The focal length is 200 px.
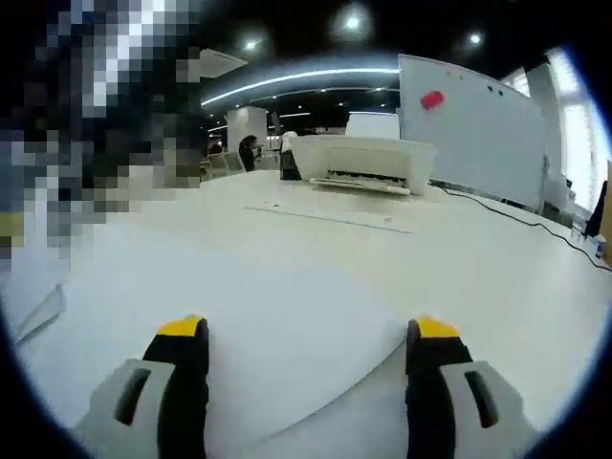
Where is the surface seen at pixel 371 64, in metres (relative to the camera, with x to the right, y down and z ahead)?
(1.154, -3.007, 2.536)

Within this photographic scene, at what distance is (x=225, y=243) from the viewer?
0.227m

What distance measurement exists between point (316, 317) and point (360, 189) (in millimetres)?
458

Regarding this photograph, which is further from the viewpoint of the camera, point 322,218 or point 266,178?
point 266,178

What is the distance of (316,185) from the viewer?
0.575m

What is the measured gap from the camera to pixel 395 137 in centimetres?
66.7

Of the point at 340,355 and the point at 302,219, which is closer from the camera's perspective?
the point at 340,355

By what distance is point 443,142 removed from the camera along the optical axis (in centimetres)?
65.5

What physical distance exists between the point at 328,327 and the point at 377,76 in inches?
189.40

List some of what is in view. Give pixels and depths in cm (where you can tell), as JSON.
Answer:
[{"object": "printer", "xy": [363, 161], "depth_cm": 53.8}, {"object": "table", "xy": [497, 277]}]

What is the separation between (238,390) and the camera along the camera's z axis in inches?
2.88

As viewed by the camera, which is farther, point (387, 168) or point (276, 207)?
point (387, 168)

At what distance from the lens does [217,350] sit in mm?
96

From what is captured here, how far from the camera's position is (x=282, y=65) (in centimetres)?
272.8

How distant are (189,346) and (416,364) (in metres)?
0.101

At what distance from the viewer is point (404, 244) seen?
0.226 m

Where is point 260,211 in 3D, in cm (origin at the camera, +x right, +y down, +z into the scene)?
(-8.1, -3.5, 34.4)

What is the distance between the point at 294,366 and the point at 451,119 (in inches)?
38.68
